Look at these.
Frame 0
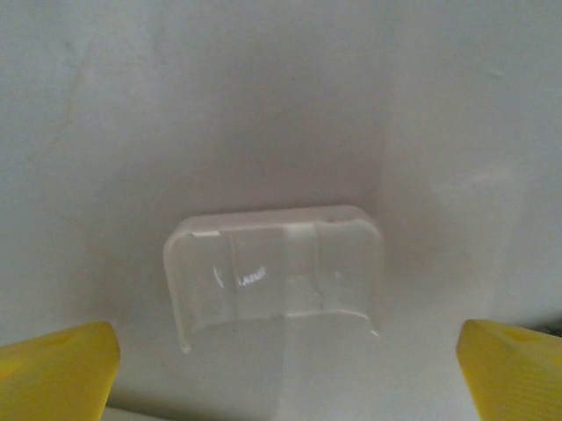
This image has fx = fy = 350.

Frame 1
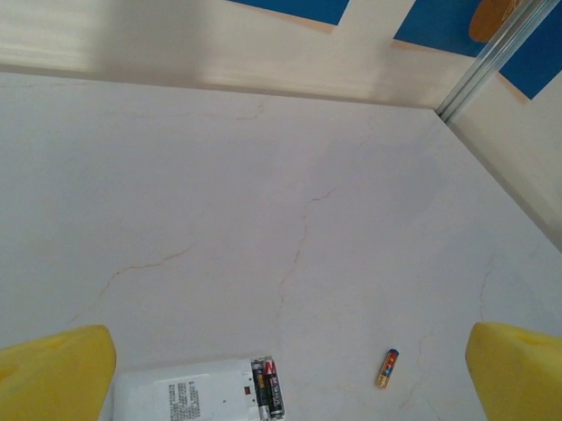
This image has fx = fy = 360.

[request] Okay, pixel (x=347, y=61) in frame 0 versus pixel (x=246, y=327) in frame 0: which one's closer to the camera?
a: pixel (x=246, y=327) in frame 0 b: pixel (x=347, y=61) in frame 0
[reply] b
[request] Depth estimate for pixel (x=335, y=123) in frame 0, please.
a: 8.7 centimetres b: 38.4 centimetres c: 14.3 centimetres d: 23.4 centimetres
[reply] a
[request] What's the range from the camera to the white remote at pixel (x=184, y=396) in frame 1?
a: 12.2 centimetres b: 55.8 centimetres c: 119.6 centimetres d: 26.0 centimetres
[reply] d
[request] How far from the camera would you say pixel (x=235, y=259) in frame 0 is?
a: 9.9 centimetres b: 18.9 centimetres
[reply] a
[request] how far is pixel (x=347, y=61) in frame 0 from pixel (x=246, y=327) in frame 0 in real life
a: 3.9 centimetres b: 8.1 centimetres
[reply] b
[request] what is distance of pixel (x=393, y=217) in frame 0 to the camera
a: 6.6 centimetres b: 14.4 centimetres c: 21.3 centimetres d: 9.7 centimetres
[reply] d
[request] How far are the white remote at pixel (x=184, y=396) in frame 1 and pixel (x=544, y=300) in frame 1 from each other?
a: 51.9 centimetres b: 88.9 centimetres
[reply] a
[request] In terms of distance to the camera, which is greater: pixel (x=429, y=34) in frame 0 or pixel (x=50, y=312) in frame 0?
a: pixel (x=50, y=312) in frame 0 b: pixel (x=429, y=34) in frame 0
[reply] a
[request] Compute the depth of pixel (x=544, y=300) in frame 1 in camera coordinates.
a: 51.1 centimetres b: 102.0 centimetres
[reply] a
